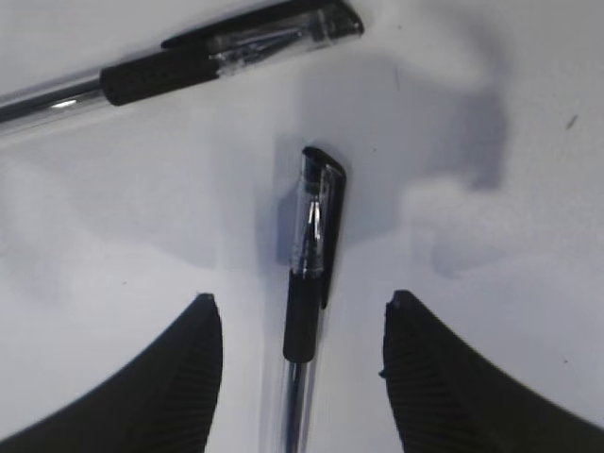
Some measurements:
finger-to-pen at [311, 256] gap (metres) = 0.02
